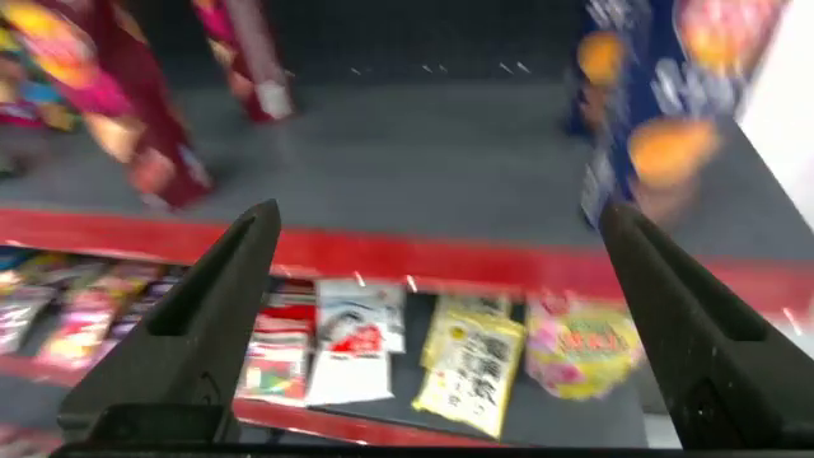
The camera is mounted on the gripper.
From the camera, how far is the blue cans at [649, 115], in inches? approx. 9.3 in
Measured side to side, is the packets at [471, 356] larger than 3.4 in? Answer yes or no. yes
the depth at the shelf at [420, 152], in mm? approx. 432 mm
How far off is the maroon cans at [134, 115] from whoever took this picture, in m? approx. 0.324 m
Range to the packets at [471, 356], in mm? approx. 690 mm
